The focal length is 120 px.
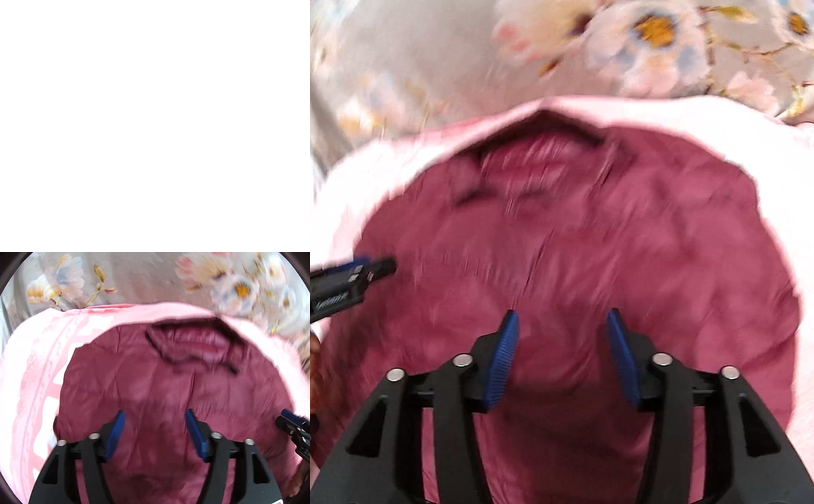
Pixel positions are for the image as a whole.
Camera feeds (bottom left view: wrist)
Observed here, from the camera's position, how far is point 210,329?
254 mm

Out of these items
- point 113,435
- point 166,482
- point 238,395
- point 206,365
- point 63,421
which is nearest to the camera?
point 113,435

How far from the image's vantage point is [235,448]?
2.34 inches

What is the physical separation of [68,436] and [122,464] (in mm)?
86

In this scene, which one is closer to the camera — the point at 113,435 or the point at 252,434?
the point at 113,435

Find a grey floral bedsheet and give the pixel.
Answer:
(136,277)

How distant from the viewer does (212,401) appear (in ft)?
0.562

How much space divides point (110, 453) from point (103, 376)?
5.57 inches

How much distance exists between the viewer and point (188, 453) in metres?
0.124

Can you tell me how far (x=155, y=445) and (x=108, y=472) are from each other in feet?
0.235

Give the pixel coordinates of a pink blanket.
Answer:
(34, 372)

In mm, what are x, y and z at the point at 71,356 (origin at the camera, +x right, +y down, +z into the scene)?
(-196, -60, 224)

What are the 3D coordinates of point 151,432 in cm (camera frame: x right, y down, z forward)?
(-0.6, 6.3, 14.1)

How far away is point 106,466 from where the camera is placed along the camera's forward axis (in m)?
0.109

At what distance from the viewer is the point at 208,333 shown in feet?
0.832

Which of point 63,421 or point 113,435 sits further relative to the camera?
point 63,421

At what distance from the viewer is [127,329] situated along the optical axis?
23.7 centimetres

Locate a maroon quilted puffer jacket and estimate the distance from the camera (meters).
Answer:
(174, 392), 0.177 meters

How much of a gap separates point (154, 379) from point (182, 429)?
0.286 feet

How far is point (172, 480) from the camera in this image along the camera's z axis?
0.340 feet
